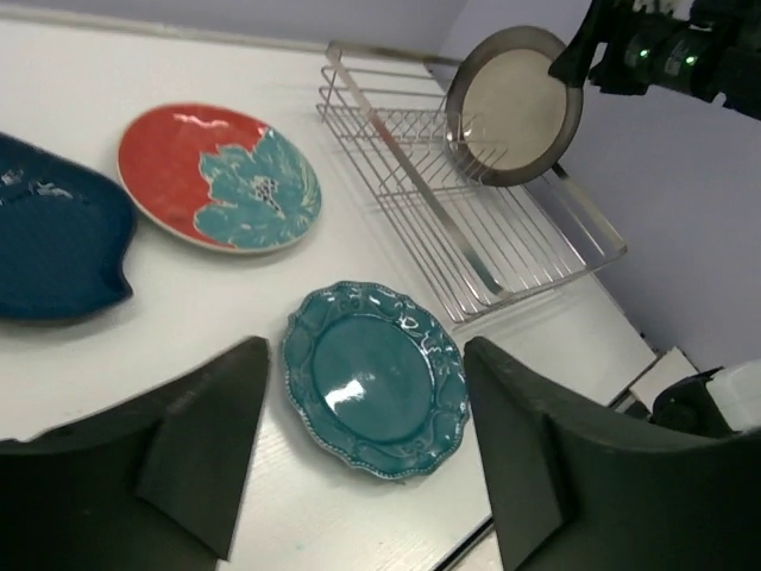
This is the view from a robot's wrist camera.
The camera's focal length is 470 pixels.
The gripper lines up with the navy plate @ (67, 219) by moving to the left.
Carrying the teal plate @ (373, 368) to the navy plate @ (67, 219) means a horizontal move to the left in the frame.
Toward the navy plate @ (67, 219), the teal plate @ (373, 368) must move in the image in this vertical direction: up.
